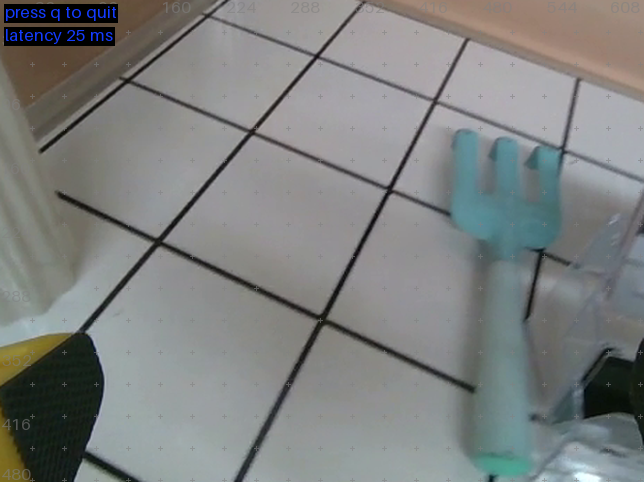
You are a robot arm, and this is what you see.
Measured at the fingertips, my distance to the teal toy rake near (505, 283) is 0.21 m.
